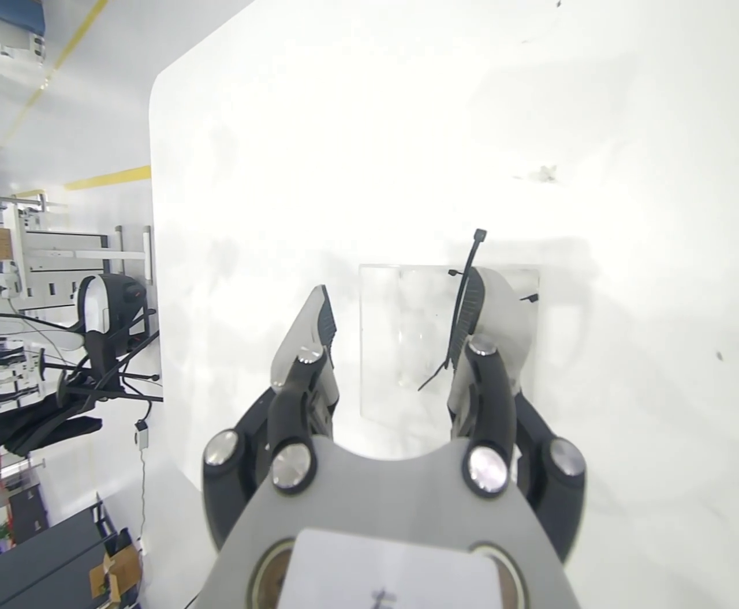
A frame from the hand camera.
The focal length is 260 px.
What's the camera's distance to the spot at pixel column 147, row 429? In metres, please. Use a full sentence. The spot at pixel column 147, row 429 sits 2.460 m from the camera.
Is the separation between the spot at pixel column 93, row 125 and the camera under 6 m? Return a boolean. True
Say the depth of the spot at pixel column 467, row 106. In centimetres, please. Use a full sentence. The z-distance from the camera to the spot at pixel column 467, row 106 is 15.3 cm.
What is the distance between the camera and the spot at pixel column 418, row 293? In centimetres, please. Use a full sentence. The spot at pixel column 418, row 293 has a depth from the camera of 17.5 cm.
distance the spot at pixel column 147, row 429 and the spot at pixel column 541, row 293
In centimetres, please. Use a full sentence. A string stretched from the spot at pixel column 147, row 429 to the spot at pixel column 541, row 293 would measure 362.6 cm.
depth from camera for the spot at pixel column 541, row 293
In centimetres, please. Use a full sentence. The spot at pixel column 541, row 293 appears at a camera distance of 13.8 cm.
